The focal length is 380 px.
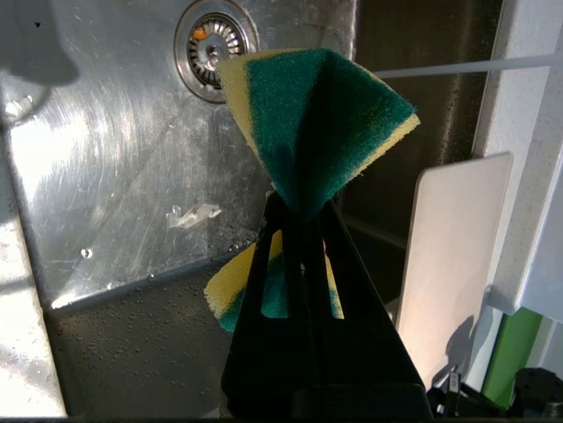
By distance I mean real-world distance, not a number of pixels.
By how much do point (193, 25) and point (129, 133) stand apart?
0.139 metres

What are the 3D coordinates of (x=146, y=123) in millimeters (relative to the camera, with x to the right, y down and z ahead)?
(-148, -96, 415)

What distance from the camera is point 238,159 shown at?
0.515 metres

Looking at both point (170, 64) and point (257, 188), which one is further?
point (257, 188)

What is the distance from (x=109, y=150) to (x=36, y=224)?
10.2 cm

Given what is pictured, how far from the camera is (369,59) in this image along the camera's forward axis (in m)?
0.570

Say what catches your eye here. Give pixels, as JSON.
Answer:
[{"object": "sponge", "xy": [317, 117]}]

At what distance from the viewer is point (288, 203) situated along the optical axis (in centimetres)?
11.1

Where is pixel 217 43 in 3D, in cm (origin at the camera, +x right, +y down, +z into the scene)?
(-7.6, -19.9, 45.4)

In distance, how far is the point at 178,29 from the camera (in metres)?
0.413

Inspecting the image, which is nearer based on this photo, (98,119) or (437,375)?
(98,119)

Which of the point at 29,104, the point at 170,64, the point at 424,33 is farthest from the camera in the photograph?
the point at 424,33

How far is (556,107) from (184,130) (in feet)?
1.696

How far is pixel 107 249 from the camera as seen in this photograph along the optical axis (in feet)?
1.381

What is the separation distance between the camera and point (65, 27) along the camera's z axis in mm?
340

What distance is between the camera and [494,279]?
68.2 centimetres

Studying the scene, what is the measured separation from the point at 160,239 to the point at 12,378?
0.282 m

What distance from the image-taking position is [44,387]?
0.197 meters
